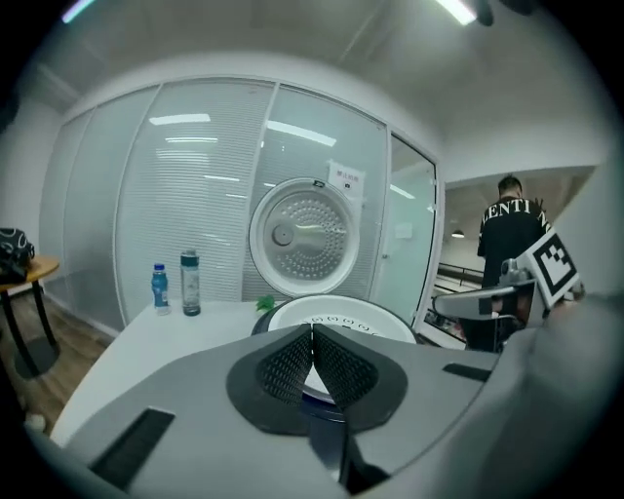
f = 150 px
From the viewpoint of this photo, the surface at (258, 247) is 273mm away.
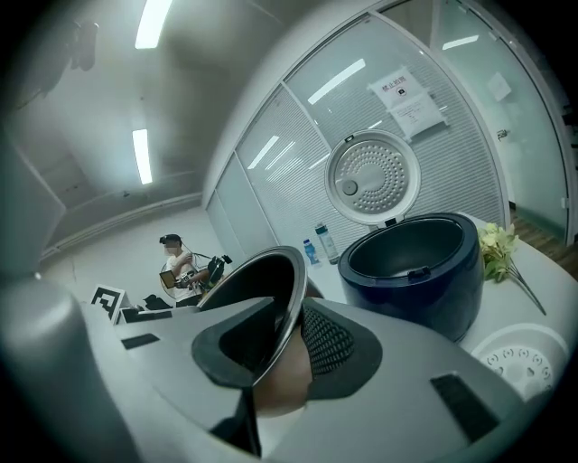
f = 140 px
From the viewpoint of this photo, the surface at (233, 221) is 2399mm away.
